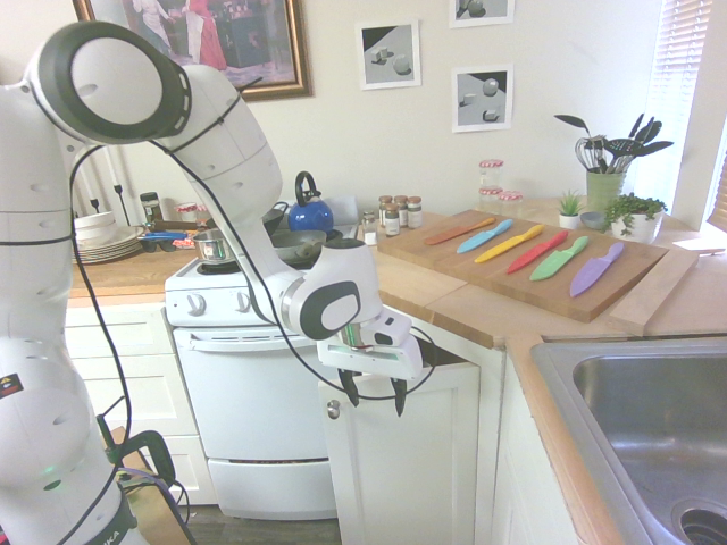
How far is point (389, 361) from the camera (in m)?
0.78
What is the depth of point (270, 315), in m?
0.71
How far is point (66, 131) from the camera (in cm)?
44.2
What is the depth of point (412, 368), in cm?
75.4
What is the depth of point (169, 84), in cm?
40.9
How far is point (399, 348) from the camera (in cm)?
74.0
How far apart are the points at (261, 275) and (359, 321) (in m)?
0.18
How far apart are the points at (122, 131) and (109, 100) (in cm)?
2.8
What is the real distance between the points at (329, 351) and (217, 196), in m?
0.40
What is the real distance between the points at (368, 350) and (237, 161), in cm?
41.3
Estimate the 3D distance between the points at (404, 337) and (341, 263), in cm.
17.5
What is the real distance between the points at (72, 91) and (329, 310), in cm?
40.4
